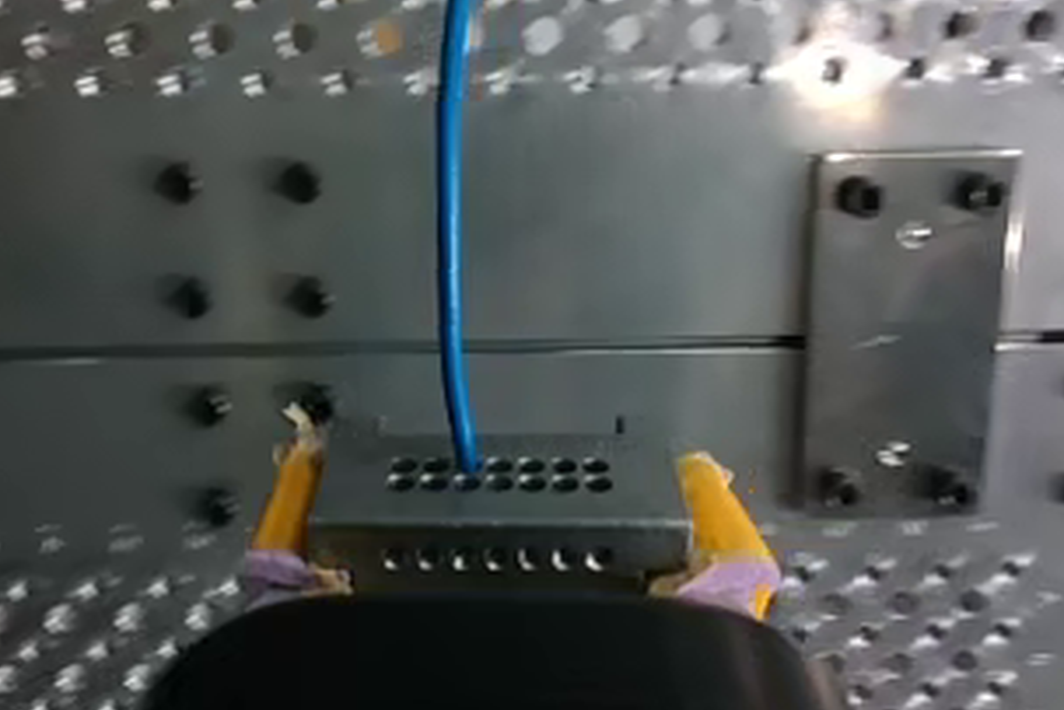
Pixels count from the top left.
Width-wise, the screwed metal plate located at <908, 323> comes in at 50 millimetres.
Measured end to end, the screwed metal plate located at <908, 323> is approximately 98 millimetres.
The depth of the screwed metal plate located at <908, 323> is 274 millimetres.
